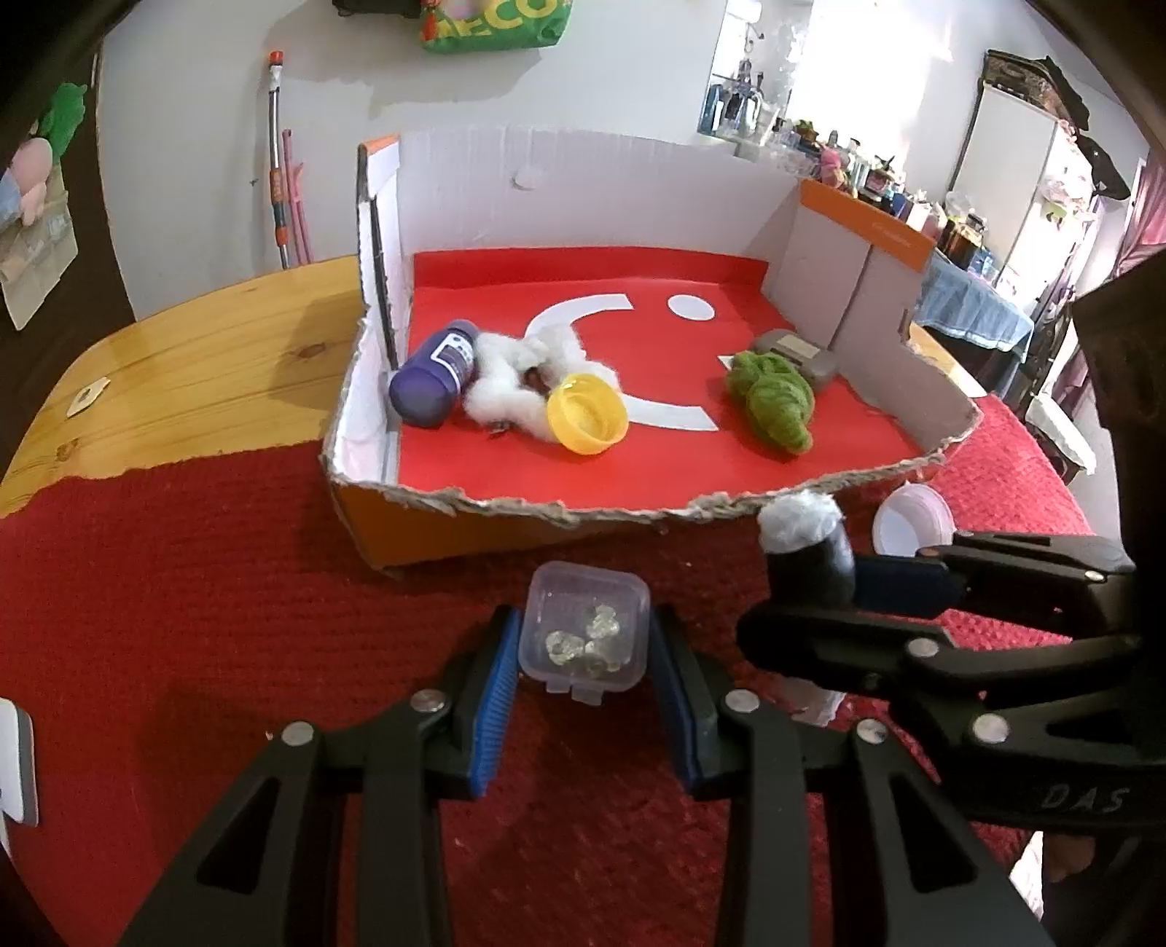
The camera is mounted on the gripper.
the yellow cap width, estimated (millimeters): 32
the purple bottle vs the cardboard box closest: purple bottle
